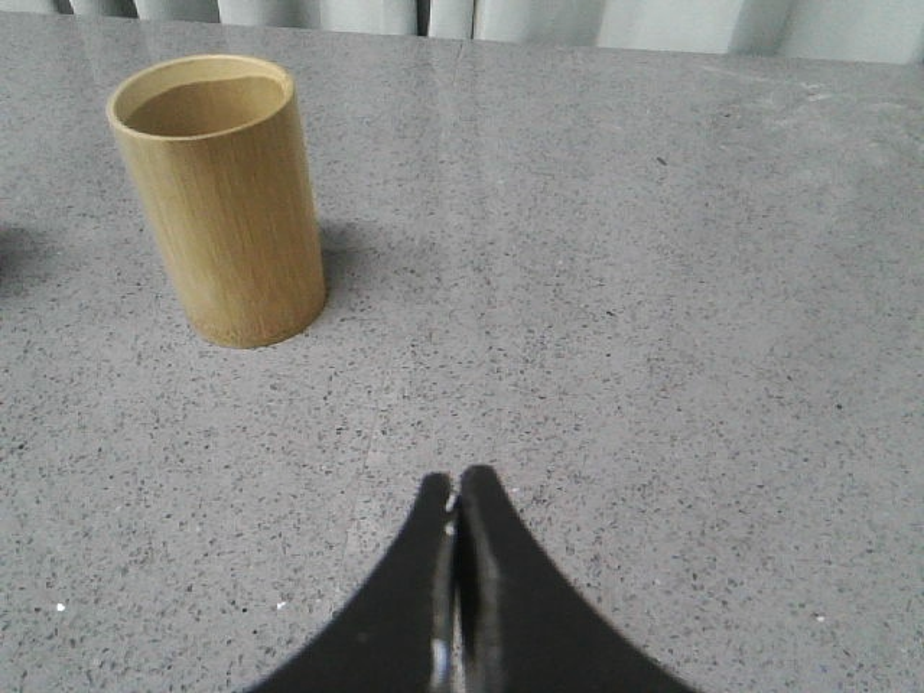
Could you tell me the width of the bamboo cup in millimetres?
Approx. 75 mm.
